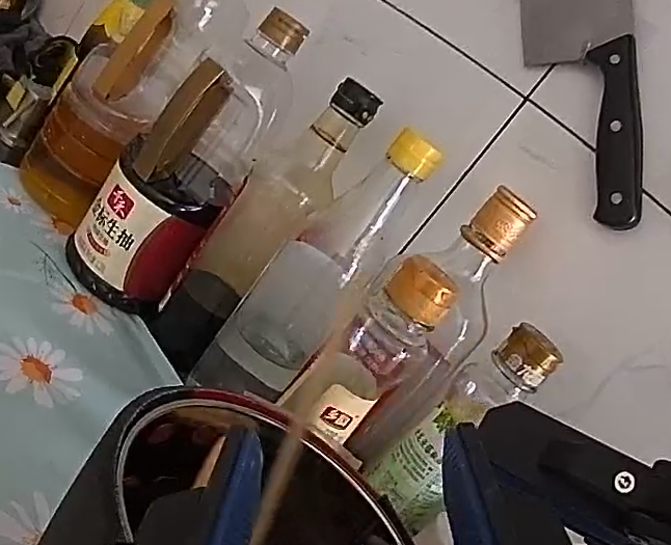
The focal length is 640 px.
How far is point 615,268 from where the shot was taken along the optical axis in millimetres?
373

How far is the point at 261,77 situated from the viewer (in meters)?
0.463

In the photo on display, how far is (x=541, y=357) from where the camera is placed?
0.344 meters

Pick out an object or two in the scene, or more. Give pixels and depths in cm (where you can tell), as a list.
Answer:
- cleaver (582, 6): 38.7 cm
- thin chopstick (272, 505)

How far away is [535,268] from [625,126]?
0.109 metres

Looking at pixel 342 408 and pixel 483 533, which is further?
pixel 342 408

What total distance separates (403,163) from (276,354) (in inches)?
5.99

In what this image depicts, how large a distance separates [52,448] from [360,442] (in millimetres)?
189

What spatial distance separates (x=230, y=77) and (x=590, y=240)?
0.275 meters

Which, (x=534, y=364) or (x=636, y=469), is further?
(x=534, y=364)

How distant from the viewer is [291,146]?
452 mm

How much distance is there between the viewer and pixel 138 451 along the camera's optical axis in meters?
0.168

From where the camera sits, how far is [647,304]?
35.9 centimetres

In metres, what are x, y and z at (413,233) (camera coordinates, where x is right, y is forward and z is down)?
(0.056, 0.453, -0.028)

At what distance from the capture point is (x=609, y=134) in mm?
365

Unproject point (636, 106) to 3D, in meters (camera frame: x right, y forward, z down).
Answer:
(0.187, 0.362, -0.105)

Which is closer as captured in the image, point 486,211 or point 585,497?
point 585,497

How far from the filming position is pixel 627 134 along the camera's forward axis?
35.8 cm
